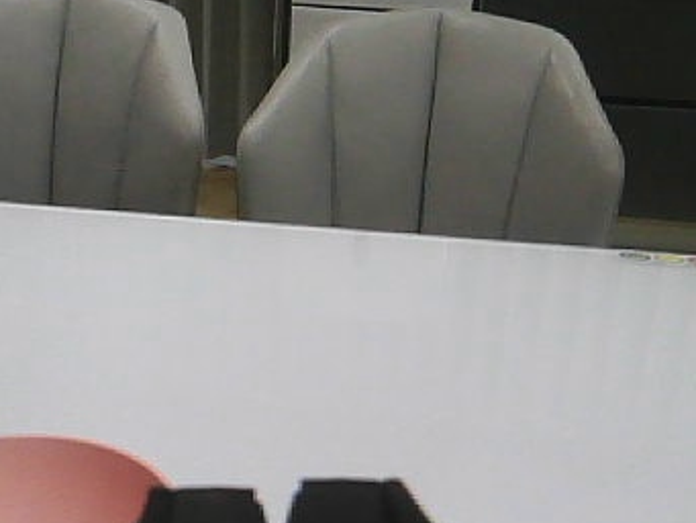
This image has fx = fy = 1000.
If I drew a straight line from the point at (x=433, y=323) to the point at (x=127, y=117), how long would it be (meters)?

0.783 meters

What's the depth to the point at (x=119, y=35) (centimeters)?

139.3 centimeters

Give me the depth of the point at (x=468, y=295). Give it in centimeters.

79.0 centimeters

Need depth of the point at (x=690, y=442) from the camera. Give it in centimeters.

58.7 centimeters

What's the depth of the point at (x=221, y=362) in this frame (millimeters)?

640 millimeters

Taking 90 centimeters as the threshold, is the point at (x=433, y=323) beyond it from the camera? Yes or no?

no

